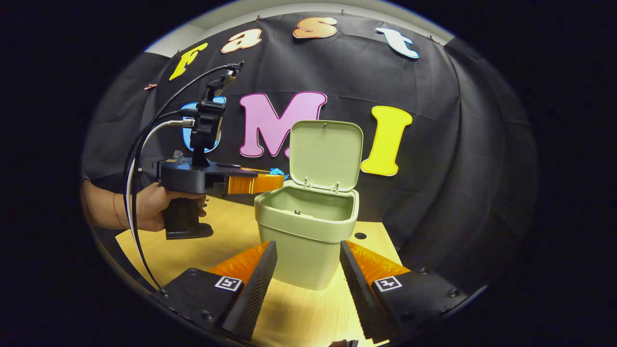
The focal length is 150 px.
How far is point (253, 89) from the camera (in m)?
0.51
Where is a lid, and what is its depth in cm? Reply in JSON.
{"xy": [325, 154], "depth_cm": 39.9}
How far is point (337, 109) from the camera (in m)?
0.50
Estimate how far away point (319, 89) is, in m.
0.48
